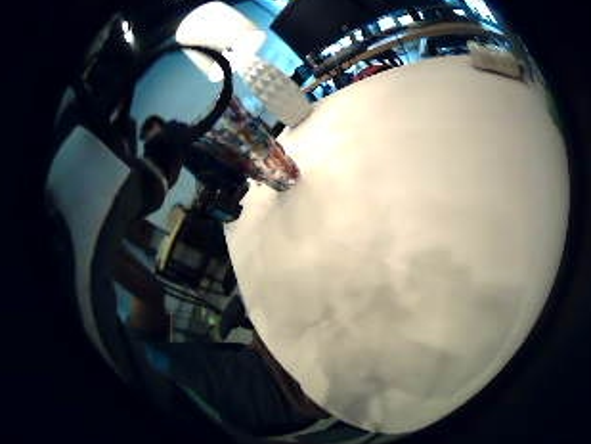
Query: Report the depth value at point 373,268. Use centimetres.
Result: Estimated at 14 centimetres.
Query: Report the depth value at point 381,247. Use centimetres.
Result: Estimated at 14 centimetres.
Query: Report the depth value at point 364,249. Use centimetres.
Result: Estimated at 15 centimetres.
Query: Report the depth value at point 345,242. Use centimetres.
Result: Estimated at 17 centimetres.
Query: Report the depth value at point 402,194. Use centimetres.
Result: Estimated at 14 centimetres.
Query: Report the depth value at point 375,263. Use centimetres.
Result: Estimated at 14 centimetres.
